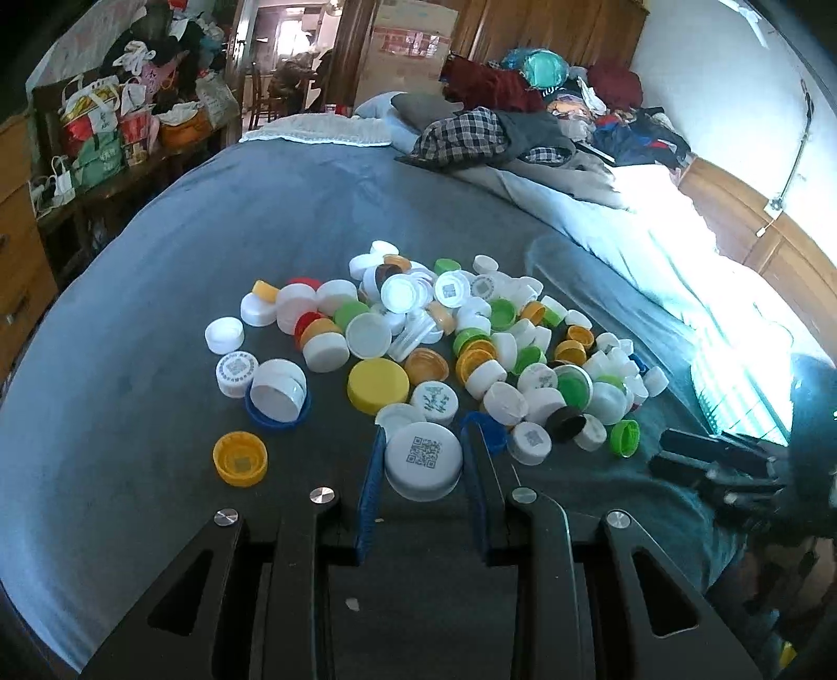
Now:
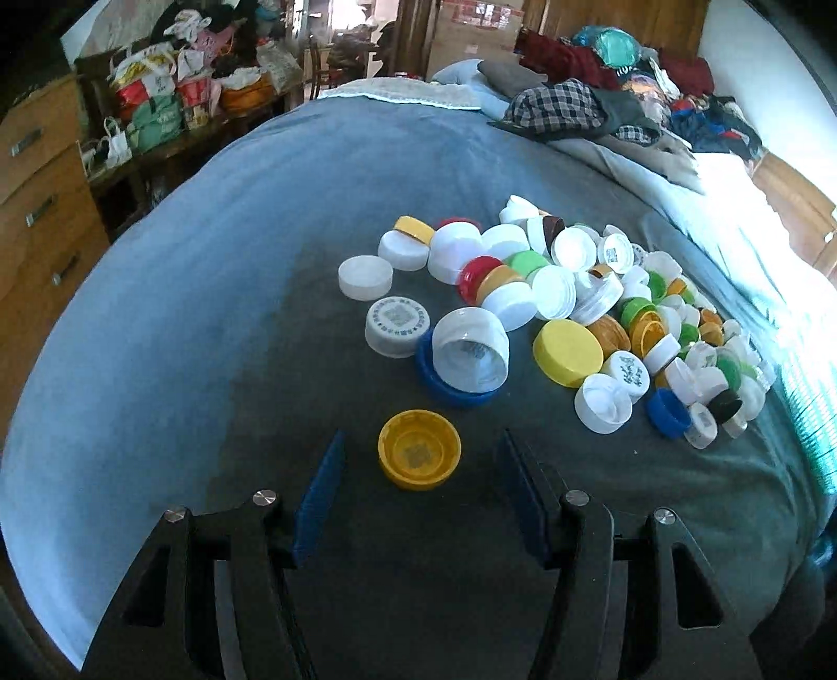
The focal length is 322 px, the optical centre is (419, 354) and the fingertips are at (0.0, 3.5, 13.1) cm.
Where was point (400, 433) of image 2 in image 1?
[231, 448]
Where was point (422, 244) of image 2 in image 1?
[270, 303]
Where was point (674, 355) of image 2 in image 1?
[493, 380]
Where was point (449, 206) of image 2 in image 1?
[309, 261]
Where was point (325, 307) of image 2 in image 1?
[197, 360]
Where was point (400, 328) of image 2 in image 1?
[235, 376]
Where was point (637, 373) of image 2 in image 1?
[443, 401]
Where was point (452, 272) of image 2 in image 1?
[290, 326]
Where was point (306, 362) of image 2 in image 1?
[181, 402]
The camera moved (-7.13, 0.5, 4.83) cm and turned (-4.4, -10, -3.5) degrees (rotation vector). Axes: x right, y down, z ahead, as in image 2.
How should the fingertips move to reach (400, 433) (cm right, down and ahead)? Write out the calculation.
Same point in image 1: (231, 448)
Lens distortion: too large to triangulate
Estimated depth ≈ 11.6 cm
Right of the camera = (x - centre x) · depth / focal length = (400 - 419) · 11.6 / 322 = -0.7 cm
Down from the camera = (y - centre y) · depth / focal length = (433 - 354) · 11.6 / 322 = 2.8 cm
From the fingertips = (right, down, depth) - fingertips = (-0.7, 2.8, 11.6) - (0.0, 3.5, 13.1) = (-0.7, -0.7, -1.5) cm
Between the fingers? yes
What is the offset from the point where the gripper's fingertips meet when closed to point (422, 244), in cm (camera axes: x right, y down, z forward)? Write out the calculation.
Same point in image 1: (270, 303)
Lens distortion: too large to triangulate
Estimated depth ≈ 18.6 cm
Right of the camera ≈ 0.2 cm
Down from the camera ≈ -6.6 cm
From the fingertips = (right, down, depth) - fingertips = (0.2, -6.6, 18.6) - (0.0, 3.5, 13.1) = (0.2, -10.1, 5.5) cm
Between the fingers? no
